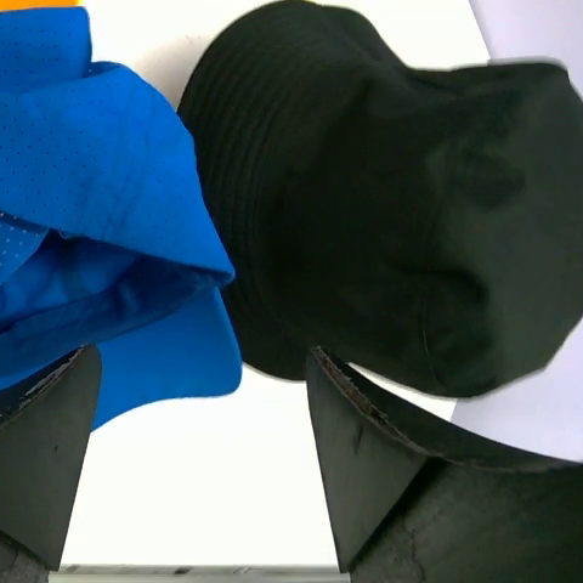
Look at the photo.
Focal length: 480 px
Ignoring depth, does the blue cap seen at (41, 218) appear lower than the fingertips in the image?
No.
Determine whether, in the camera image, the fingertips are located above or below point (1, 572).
In the camera image, the fingertips are above point (1, 572).
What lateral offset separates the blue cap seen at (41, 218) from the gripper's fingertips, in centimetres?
Close to 5.7 cm to the left.
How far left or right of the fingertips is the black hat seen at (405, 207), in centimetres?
Roughly 7.6 cm to the right for the black hat seen at (405, 207).
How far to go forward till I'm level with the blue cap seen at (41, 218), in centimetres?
That'd be 4.2 cm.
